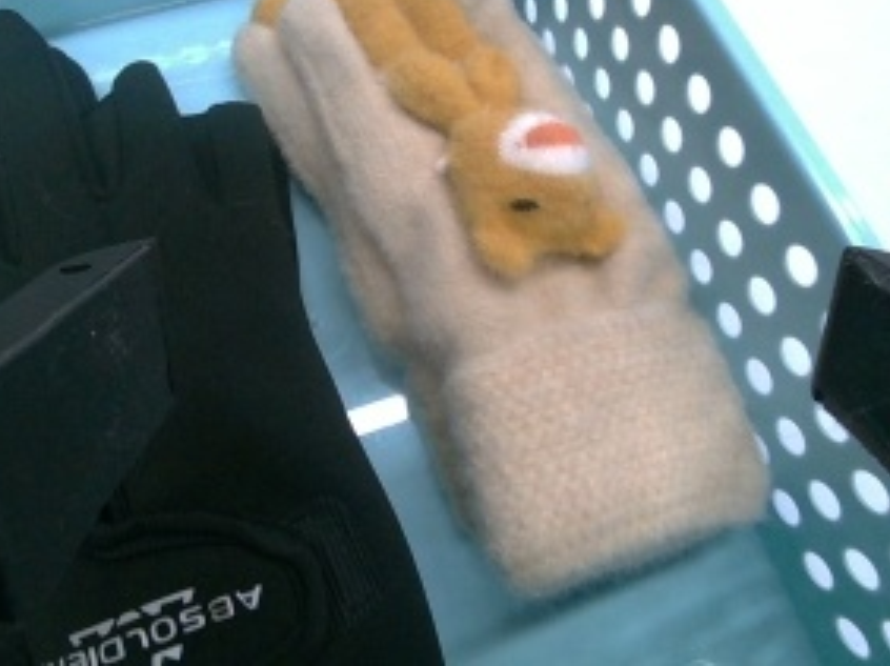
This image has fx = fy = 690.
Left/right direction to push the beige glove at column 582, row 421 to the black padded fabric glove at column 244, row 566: left.
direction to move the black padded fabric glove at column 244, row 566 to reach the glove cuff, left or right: right
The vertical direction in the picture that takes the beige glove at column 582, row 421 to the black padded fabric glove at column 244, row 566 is down.
